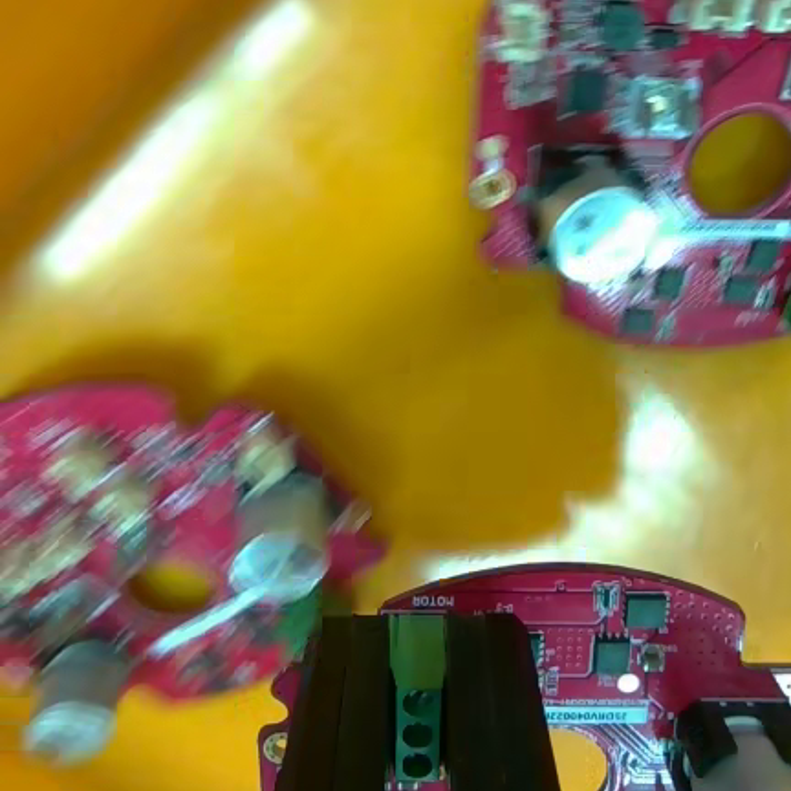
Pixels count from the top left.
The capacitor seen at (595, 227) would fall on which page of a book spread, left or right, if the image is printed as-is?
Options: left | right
right
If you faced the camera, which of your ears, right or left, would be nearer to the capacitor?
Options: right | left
left
